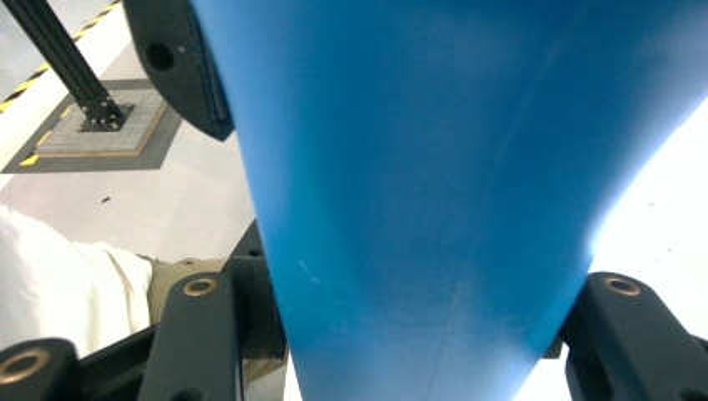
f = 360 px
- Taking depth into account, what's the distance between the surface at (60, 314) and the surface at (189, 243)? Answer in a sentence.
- The distance of the surface at (60, 314) from the surface at (189, 243) is about 869 mm.
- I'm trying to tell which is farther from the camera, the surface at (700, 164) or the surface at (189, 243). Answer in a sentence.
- Between the surface at (700, 164) and the surface at (189, 243), the more distant from the lens is the surface at (189, 243).
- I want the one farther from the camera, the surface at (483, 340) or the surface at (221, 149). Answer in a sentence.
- Seen from the camera, of the surface at (483, 340) and the surface at (221, 149) the further one is the surface at (221, 149).
